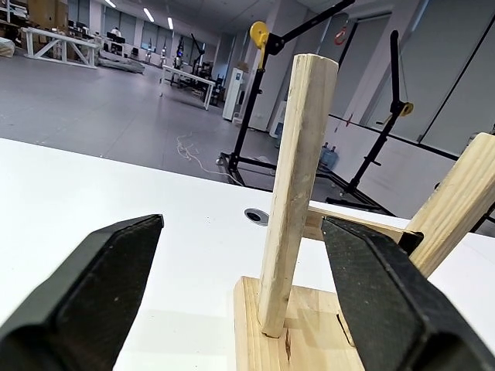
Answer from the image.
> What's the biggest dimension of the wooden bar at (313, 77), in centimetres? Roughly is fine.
close to 20 centimetres
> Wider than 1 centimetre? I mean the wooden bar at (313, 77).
Yep
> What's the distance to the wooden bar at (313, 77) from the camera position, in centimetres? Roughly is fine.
Close to 12 centimetres.
